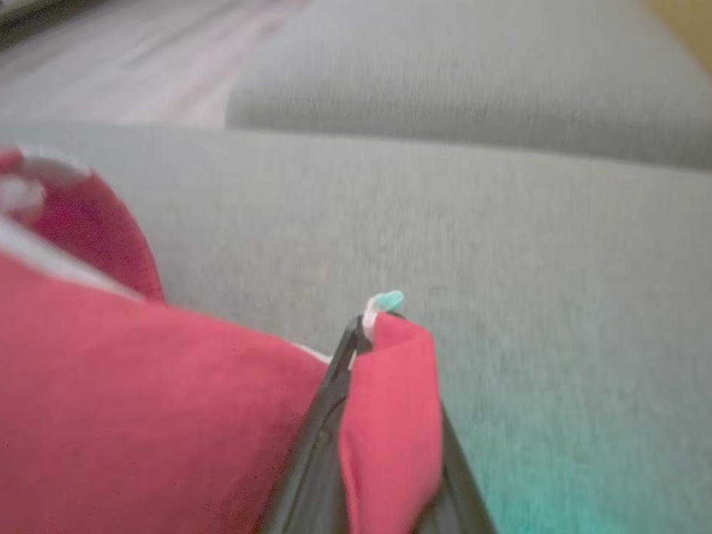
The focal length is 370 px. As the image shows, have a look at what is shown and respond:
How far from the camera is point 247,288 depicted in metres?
0.16

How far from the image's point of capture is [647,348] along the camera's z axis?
0.12m

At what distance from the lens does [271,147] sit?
0.26 meters

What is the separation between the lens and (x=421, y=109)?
1.260ft

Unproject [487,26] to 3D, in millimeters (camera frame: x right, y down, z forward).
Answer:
(174, -318, 495)

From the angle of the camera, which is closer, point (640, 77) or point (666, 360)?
point (666, 360)

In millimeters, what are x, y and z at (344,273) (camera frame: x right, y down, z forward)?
(-5, 3, 161)

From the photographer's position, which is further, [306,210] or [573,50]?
[573,50]

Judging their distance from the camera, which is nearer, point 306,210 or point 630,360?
point 630,360

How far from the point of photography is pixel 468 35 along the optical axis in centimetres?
47.6

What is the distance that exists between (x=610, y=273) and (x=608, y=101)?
298 mm

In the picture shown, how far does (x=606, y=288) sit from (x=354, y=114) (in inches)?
12.58

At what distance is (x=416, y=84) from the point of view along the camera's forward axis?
406mm

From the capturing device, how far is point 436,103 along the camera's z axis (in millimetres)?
384

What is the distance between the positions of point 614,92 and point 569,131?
0.258 ft

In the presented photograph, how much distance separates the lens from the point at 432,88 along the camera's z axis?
0.40 metres

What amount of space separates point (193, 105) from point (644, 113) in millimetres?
1306
